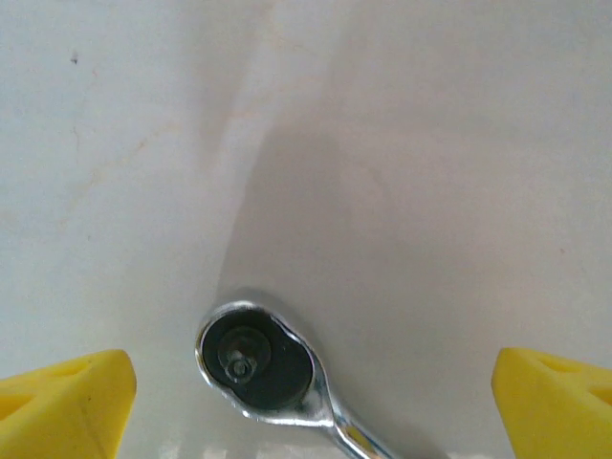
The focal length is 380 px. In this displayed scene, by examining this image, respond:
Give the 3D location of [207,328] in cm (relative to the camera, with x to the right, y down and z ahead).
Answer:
(-2.6, 2.6, 9.7)

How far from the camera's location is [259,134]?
0.102 metres

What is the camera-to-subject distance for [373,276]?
0.110m

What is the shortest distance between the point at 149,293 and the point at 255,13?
0.081 m

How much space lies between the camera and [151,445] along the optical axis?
0.114 metres

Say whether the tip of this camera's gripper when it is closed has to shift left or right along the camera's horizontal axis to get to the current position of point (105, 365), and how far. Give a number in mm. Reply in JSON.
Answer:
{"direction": "left", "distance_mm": 47}

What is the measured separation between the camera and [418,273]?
0.110 meters

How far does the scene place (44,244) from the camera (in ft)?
0.339

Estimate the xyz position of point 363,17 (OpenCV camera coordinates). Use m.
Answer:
(0.015, -0.056, 0.099)

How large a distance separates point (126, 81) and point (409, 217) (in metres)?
0.085

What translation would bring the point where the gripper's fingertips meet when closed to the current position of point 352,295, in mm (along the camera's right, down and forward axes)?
(12, -15, 17)

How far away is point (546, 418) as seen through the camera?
7.4cm

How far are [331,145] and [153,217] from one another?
53mm

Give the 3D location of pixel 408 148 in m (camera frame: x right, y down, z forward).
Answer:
(0.028, -0.022, 0.105)

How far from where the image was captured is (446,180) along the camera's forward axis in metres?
0.106

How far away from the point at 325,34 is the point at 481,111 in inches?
1.88

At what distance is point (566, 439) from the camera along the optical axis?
69mm

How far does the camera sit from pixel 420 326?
11.3cm

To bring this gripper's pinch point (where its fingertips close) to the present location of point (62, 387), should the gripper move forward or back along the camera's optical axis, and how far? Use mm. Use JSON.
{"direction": "back", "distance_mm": 22}

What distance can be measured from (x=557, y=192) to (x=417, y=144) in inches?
1.75

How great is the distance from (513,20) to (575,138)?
0.037 m

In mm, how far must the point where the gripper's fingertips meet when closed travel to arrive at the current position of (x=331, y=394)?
17
